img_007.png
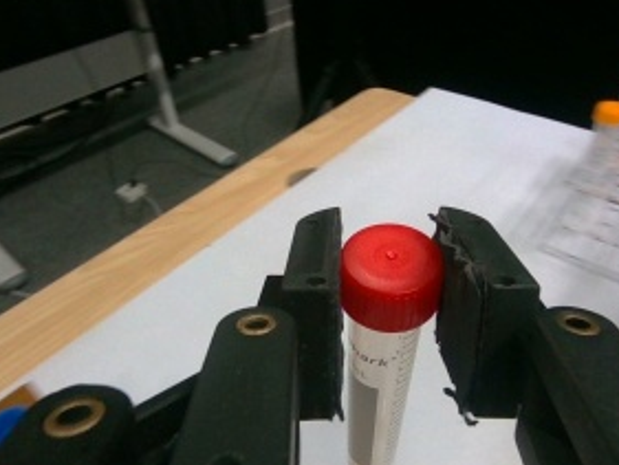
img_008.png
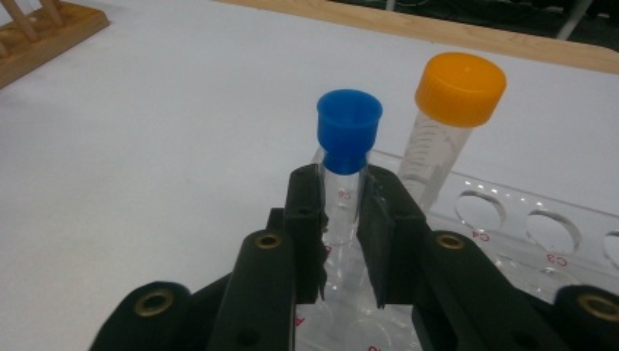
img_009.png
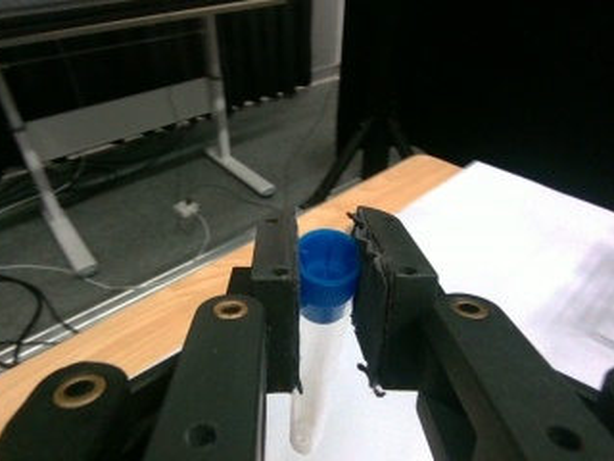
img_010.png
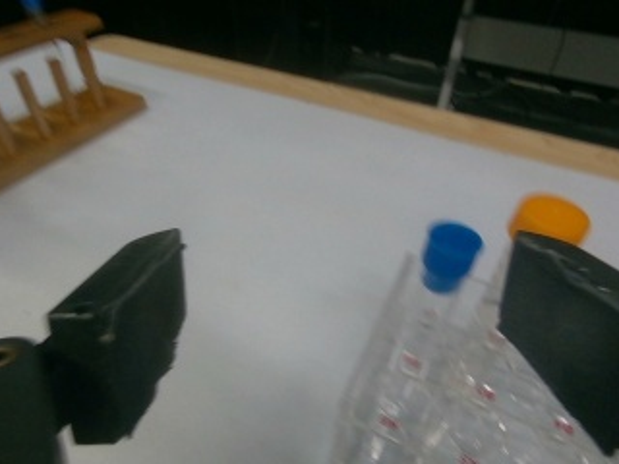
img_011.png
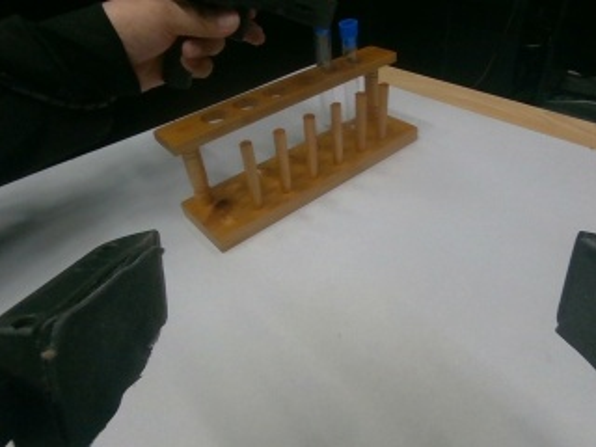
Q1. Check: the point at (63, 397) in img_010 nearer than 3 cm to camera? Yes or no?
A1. No.

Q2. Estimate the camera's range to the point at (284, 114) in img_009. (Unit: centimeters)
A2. 235.9

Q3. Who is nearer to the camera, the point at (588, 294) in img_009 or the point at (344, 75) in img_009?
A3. point at (588, 294) in img_009

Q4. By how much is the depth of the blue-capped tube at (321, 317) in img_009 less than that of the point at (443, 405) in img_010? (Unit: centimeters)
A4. 4.2

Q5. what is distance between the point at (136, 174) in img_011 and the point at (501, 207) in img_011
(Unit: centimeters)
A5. 35.3

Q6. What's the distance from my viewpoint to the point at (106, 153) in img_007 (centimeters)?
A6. 178.3

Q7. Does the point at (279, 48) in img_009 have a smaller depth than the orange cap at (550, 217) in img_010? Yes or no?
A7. No.

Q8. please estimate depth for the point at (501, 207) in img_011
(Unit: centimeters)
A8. 32.5

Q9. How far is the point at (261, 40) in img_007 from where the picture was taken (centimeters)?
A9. 258.7

